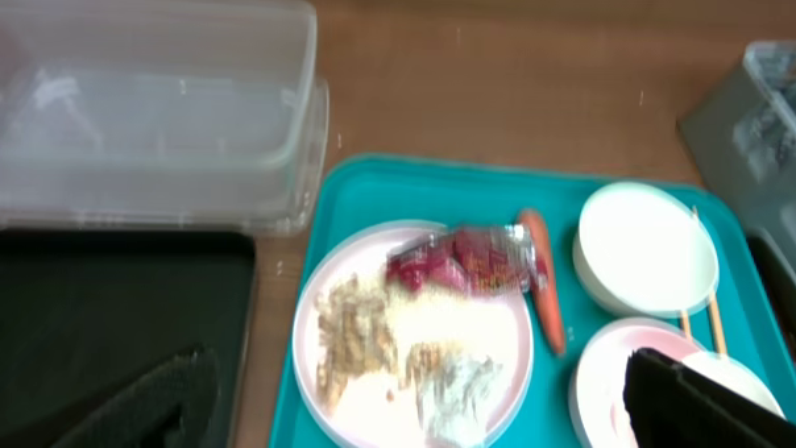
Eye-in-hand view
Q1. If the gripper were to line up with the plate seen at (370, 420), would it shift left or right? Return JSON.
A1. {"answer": "left"}

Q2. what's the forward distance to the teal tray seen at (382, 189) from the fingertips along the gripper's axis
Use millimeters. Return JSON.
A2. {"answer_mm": 314}

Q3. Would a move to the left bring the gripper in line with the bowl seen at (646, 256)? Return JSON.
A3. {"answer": false}

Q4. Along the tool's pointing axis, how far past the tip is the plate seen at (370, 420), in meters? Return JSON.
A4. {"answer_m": 0.142}

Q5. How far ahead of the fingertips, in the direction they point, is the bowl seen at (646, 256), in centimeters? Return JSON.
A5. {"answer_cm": 23.6}

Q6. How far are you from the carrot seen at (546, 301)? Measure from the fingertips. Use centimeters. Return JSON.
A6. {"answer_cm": 28.4}

